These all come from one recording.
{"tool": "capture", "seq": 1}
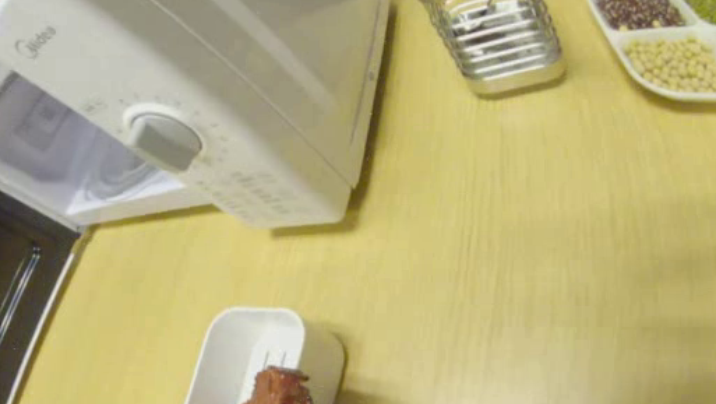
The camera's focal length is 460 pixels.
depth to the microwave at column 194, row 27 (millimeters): 186
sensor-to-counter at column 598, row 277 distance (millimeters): 196
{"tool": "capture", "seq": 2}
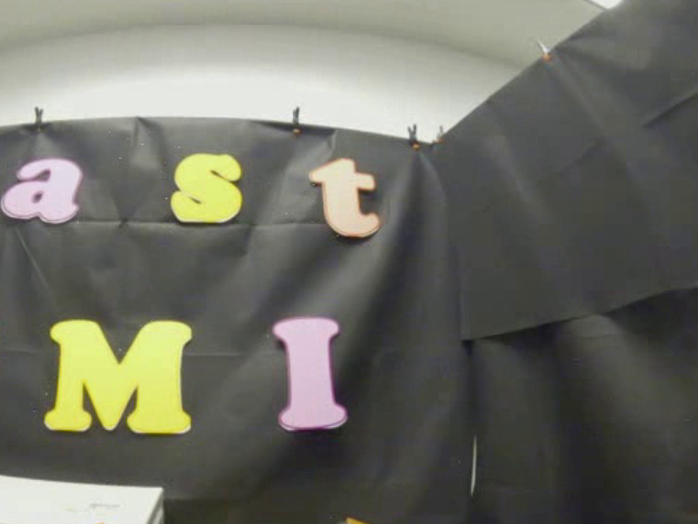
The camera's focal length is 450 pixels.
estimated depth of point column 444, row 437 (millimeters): 1005
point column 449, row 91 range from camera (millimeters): 1665
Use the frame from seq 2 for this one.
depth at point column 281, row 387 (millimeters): 964
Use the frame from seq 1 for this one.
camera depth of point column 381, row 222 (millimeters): 281
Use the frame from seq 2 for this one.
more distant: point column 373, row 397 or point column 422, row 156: point column 422, row 156
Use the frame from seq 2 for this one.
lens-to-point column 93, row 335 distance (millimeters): 871
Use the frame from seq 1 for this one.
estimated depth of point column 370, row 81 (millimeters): 325
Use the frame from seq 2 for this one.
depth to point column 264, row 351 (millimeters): 993
